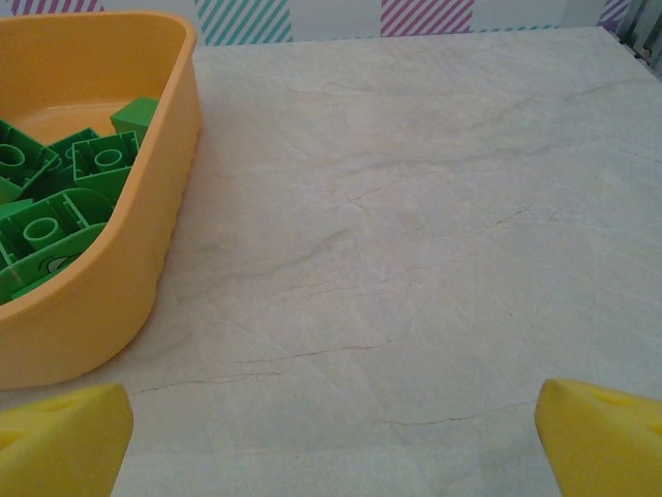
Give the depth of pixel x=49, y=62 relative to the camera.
28.3 cm.
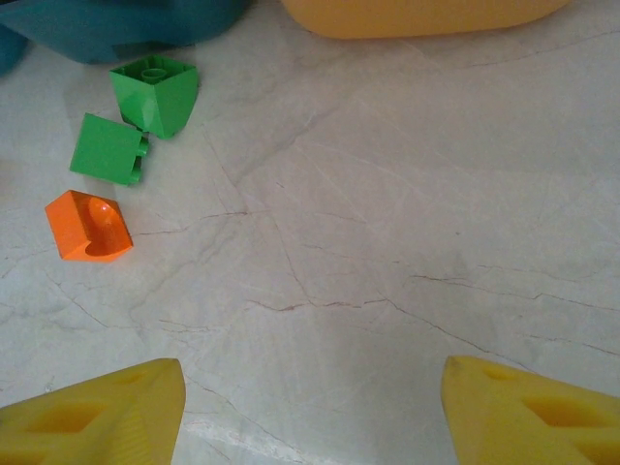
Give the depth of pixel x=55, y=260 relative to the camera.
23.3 cm.
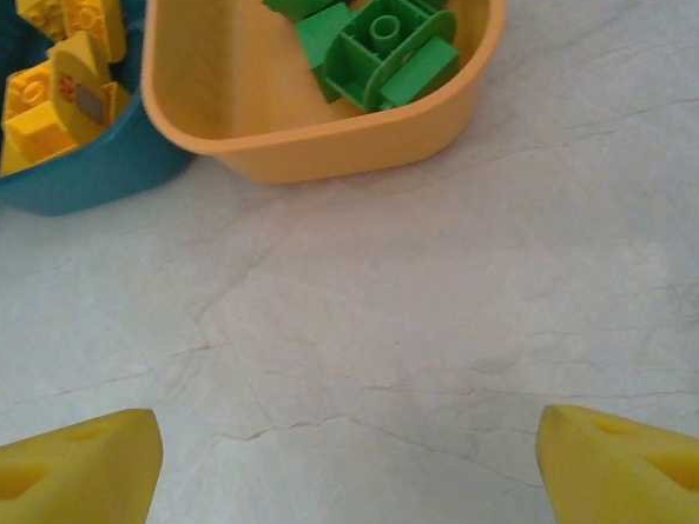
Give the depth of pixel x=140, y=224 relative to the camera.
28.0 cm.
